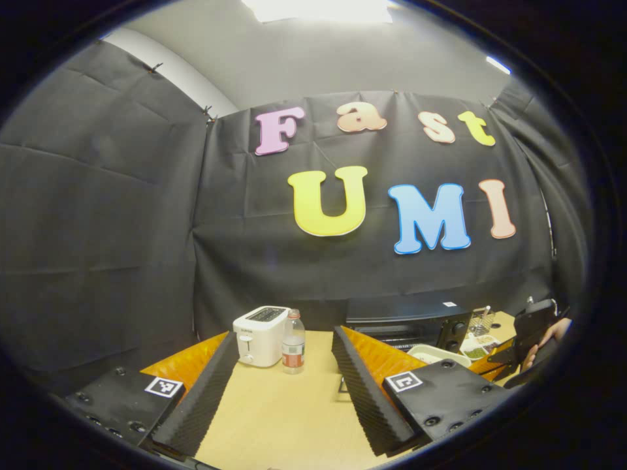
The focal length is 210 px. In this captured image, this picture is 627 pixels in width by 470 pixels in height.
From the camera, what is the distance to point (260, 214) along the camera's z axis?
3.082 ft

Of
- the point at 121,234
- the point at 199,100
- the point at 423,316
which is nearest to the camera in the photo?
the point at 423,316

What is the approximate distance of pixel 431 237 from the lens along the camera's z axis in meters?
0.78

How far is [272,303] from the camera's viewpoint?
882mm

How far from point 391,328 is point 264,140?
3.966ft

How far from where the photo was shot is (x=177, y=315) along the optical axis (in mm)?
718

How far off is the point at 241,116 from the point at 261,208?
79.2 cm

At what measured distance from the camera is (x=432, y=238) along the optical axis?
0.78 m

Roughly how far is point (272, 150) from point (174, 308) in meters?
1.02

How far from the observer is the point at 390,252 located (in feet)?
2.67

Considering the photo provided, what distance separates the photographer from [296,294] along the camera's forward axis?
0.87m

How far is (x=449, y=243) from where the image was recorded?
2.489 ft

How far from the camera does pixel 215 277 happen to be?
0.93 meters

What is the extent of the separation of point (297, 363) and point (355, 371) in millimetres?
521

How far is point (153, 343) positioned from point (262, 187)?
3.170 ft

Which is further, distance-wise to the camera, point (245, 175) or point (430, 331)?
point (245, 175)

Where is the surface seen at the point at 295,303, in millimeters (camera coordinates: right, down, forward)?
(-71, 337, 863)

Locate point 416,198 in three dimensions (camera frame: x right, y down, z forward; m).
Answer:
(0.455, -0.177, 0.826)

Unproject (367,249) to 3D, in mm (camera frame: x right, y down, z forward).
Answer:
(223, 67, 838)

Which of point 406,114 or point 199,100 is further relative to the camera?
point 199,100

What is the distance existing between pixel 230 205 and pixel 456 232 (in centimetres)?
106.3

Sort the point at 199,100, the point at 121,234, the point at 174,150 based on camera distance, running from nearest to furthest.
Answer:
1. the point at 121,234
2. the point at 174,150
3. the point at 199,100
